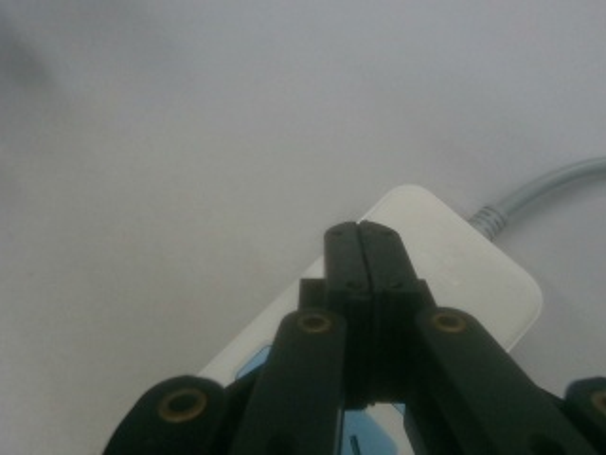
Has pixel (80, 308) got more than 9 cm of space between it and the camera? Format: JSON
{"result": true}
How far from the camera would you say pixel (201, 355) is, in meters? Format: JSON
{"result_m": 0.18}
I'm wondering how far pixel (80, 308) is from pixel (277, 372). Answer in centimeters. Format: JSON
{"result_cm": 17}
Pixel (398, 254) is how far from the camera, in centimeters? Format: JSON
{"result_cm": 10}
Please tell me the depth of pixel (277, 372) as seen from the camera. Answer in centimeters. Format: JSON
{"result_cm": 6}
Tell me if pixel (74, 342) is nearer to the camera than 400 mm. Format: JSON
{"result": true}
